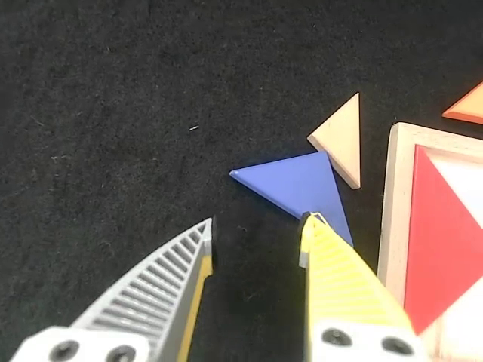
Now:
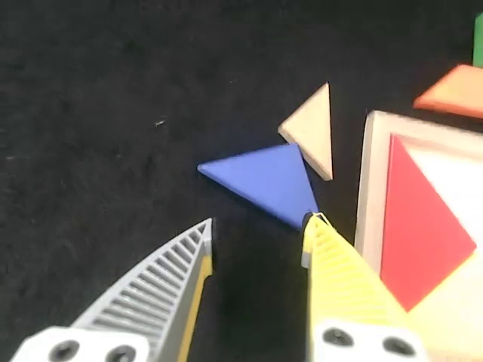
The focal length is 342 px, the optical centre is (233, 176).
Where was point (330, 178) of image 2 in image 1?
[358, 186]
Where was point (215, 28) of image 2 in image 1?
[248, 37]
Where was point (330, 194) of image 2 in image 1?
[357, 202]
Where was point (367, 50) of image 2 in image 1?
[397, 60]
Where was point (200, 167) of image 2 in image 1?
[232, 173]
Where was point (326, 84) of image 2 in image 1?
[356, 95]
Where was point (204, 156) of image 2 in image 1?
[236, 162]
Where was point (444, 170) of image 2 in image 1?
[470, 182]
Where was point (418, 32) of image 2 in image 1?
[448, 44]
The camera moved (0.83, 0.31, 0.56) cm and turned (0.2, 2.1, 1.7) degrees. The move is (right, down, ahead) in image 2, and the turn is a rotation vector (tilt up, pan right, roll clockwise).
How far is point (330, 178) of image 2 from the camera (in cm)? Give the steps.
In image 1: (358, 186)
Lens distortion: small
Corrected for the turn = (358, 186) rotated by (-0.2, -2.1, -1.7) degrees = (344, 184)
Shift in x = 344 − 330 = 14 px
Pixels from centre = 344 − 233 = 111 px
Depth = (focal length × move right − pixels from centre × move ahead) / shift = (342 × 0.83 − 111 × 0.56) / 14 = (283.86 − 62.16) / 14 = 221.7 / 14 = 15.8 cm
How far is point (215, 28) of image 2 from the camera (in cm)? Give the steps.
In image 1: (248, 37)
Lens distortion: small
Corrected for the turn = (248, 37) rotated by (-0.2, -2.1, -1.7) degrees = (231, 38)
Shift in x = 231 − 215 = 16 px
Pixels from centre = 231 − 233 = -2 px
Depth = (focal length × move right − pixels from centre × move ahead) / shift = (342 × 0.83 − (-2) × 0.56) / 16 = (283.86 − (-1.12)) / 16 = 284.98 / 16 = 17.8 cm
